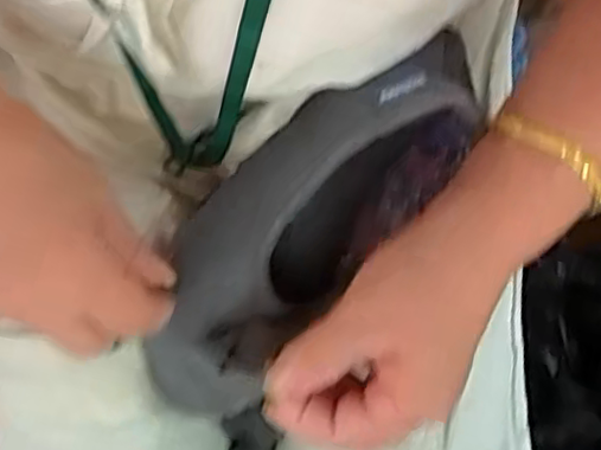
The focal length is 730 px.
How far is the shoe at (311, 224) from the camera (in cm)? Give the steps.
Edges: (457, 36), (155, 388)
Real span across the view ≈ 24.4 cm
Span in pixels = √((457 - 155)² + (388 - 36)²) = 464 px
Depth = focal length · real span / span in pixels = 730 · 24.4 / 464 = 38.4 cm
